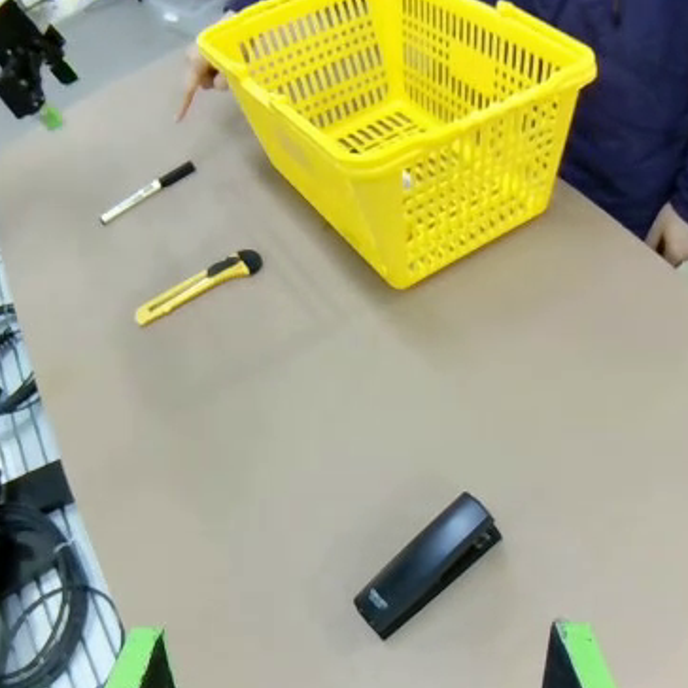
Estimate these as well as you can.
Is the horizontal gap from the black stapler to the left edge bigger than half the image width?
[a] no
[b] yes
[b] yes
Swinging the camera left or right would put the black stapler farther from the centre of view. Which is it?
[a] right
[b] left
[b] left
